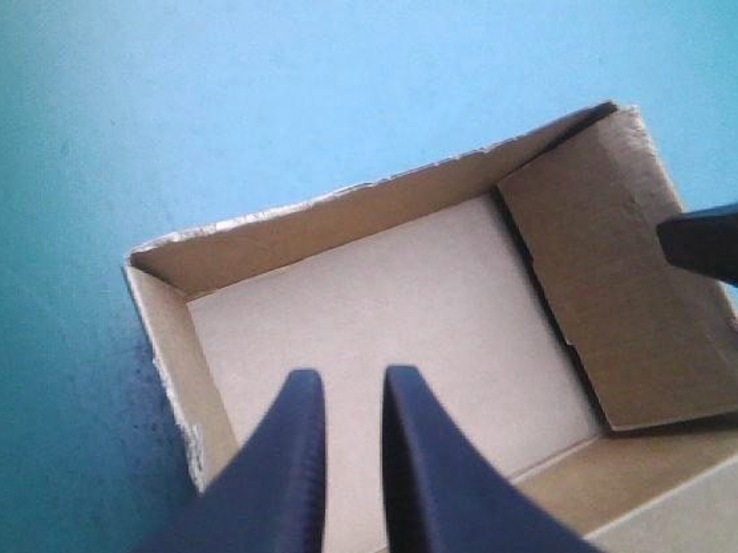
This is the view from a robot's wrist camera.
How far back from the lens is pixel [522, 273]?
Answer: 43.7 centimeters.
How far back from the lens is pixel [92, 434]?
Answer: 36.3 centimeters.
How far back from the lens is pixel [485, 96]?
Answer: 46.7 centimeters.
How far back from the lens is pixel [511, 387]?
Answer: 41.7 centimeters.
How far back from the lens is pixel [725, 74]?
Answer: 51.5 centimeters.
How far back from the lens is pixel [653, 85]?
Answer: 49.9 centimeters.
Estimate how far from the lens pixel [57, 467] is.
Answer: 35.5 centimeters.
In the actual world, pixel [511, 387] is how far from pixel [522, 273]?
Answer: 7.5 centimeters.
